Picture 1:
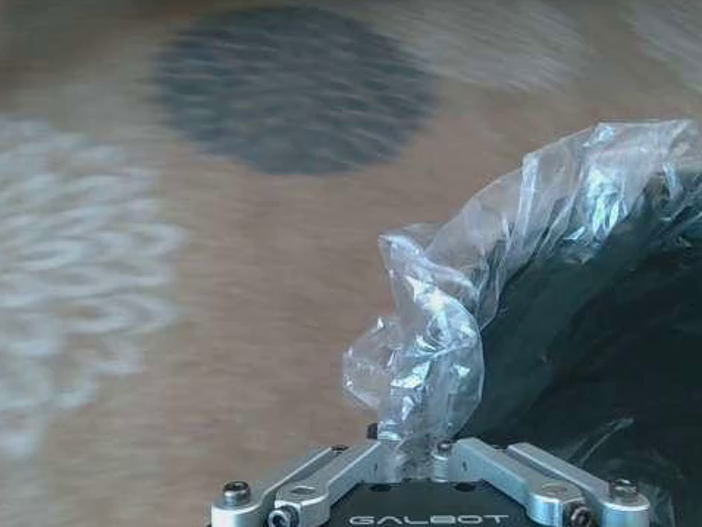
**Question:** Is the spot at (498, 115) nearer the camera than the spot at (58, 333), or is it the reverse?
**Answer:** The spot at (58, 333), by the look of it.

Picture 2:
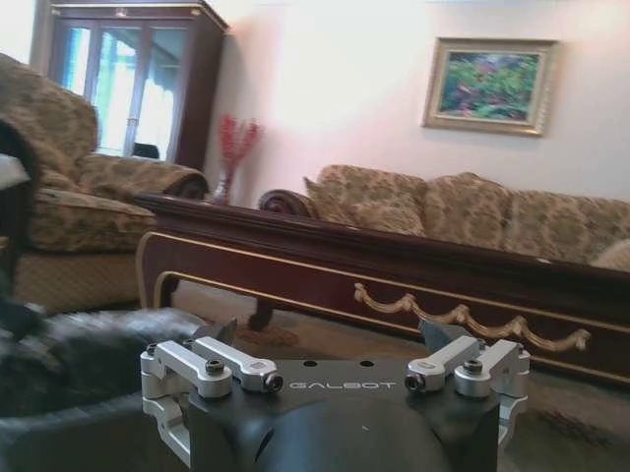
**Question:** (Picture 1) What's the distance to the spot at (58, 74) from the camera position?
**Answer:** About 29.7 inches from the camera.

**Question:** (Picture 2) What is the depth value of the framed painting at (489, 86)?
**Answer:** 106.0 inches or so.

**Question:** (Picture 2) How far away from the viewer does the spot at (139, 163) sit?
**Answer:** Roughly 72.4 inches.

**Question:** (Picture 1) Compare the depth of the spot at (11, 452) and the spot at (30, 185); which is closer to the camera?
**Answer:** The spot at (11, 452).

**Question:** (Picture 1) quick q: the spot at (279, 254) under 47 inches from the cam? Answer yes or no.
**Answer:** yes

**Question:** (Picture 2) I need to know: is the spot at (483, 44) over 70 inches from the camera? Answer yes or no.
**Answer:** yes

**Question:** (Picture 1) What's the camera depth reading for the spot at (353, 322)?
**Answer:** Depth: 22.2 inches.

